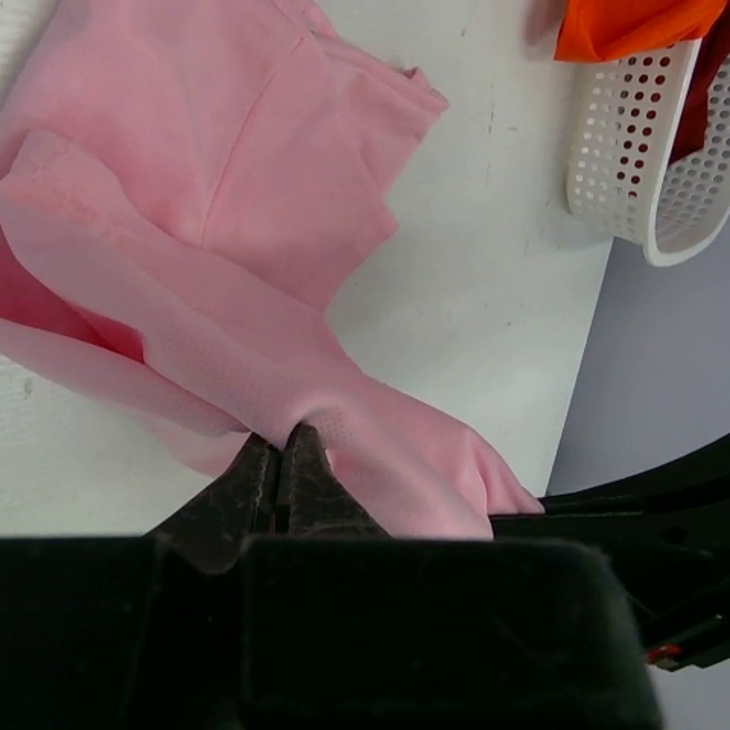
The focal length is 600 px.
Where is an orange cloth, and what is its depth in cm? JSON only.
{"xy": [599, 29], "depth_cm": 39.6}
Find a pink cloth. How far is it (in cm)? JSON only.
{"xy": [166, 209], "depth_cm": 26.2}
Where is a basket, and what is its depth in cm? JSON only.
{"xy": [671, 209], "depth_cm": 60.9}
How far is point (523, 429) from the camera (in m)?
0.653
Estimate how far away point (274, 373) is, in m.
0.145
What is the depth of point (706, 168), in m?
0.601
